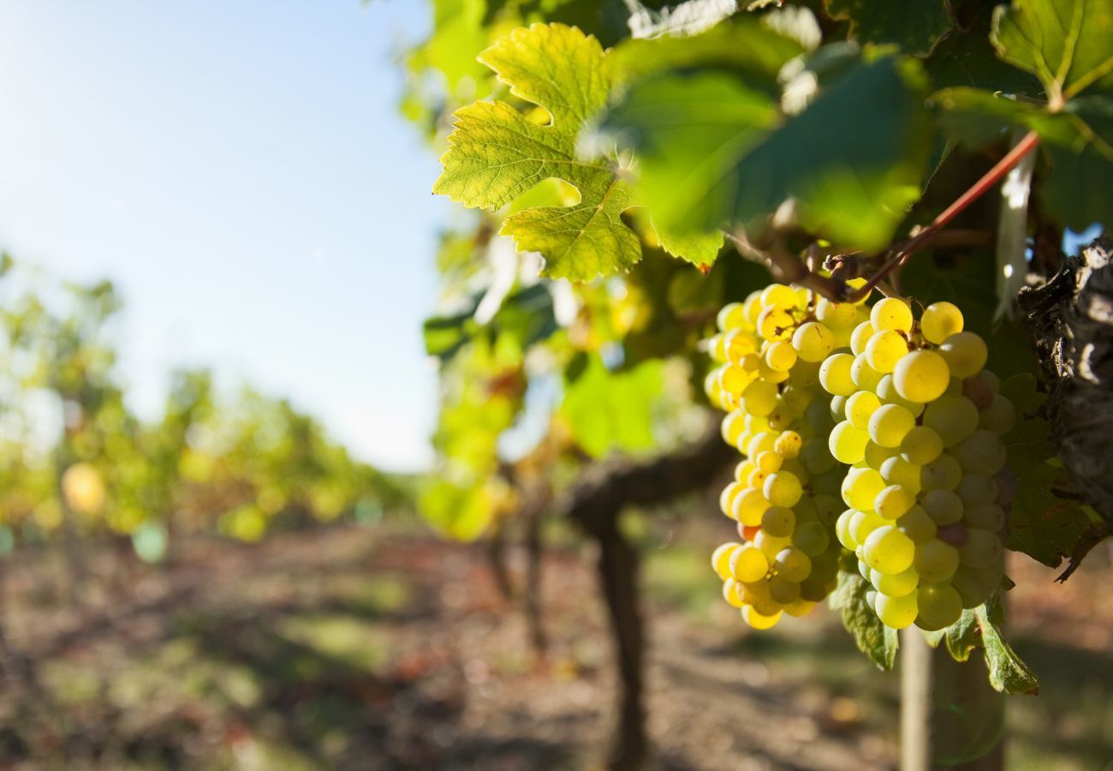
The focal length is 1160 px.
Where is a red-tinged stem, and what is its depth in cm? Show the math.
Location: (953, 210)
Edge pixels: (848, 301), (1038, 134)
Apparent size = sqrt((1038 - 848)^2 + (301 - 134)^2) = 253 px
True size: about 9.9 cm
Distance = focal length * true size / apparent size = 1160 * 9.9 / 253 = 45.4 cm
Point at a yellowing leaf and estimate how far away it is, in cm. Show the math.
Location: (544, 154)
Edge pixels: (515, 32), (575, 278)
Apparent size = sqrt((575 - 515)^2 + (278 - 32)^2) = 253 px
True size: about 11.2 cm
Distance = focal length * true size / apparent size = 1160 * 11.2 / 253 = 51.4 cm
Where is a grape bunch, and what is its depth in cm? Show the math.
Location: (858, 455)
Edge pixels: (788, 288), (925, 629)
Apparent size = sqrt((925 - 788)^2 + (629 - 288)^2) = 367 px
True size: about 14.9 cm
Distance = focal length * true size / apparent size = 1160 * 14.9 / 367 = 47.1 cm
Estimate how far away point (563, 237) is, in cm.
54.2
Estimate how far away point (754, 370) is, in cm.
53.5
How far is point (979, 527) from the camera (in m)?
0.447
